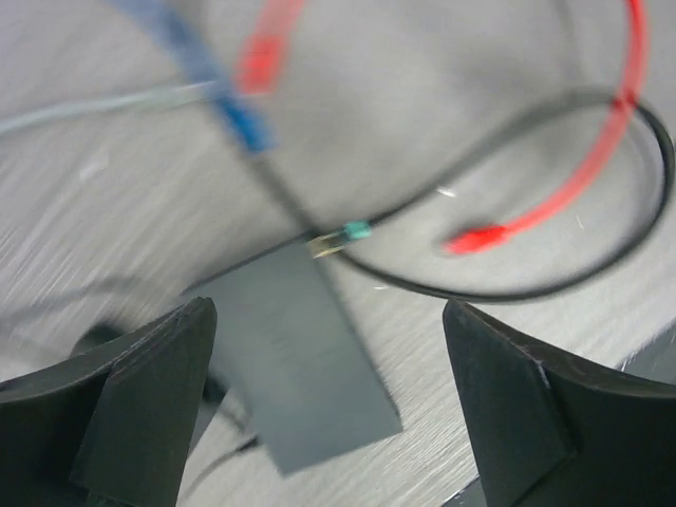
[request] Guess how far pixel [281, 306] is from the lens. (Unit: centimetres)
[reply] 27 centimetres
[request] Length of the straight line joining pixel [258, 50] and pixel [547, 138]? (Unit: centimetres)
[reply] 19 centimetres
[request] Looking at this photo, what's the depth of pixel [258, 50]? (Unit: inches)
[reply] 10 inches
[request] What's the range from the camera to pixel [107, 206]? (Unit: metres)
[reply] 0.28 metres
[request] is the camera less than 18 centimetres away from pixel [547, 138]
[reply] No
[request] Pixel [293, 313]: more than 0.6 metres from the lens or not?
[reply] No
